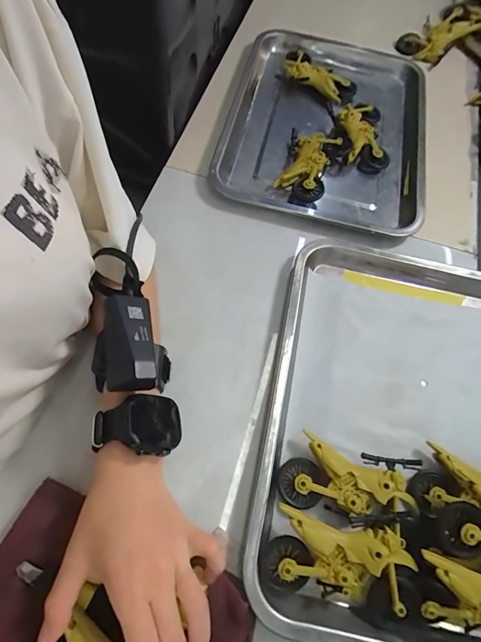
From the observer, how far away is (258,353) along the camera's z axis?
0.365m

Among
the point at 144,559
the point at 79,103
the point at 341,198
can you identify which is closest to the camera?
the point at 79,103

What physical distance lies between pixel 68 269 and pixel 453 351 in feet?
1.167

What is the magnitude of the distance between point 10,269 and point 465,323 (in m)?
0.409

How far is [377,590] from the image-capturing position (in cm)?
27.5

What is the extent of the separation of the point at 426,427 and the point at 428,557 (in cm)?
10.5

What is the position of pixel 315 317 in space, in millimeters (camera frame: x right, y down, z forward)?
(78, -4, 366)

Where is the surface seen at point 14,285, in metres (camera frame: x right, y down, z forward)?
(-0.124, -0.019, 0.194)

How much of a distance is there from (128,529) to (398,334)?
29.6cm

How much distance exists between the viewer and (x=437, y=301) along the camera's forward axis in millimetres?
399

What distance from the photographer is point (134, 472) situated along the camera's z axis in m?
0.255

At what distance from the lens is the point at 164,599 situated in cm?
23.4

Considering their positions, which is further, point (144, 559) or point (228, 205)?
point (228, 205)

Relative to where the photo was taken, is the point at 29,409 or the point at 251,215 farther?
the point at 251,215

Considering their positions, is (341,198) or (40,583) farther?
(341,198)

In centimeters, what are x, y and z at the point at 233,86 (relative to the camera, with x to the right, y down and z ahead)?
(-1.0, -32.4, 48.4)

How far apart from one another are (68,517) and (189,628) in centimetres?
11.6

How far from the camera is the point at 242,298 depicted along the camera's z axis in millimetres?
394

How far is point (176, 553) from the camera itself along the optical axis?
0.253 m

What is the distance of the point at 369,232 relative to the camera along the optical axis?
16.02 inches

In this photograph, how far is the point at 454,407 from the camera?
33.3 centimetres

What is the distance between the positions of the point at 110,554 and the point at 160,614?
50 millimetres

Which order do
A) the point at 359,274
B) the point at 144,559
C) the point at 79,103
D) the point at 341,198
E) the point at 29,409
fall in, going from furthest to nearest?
the point at 341,198 > the point at 359,274 > the point at 29,409 > the point at 144,559 > the point at 79,103
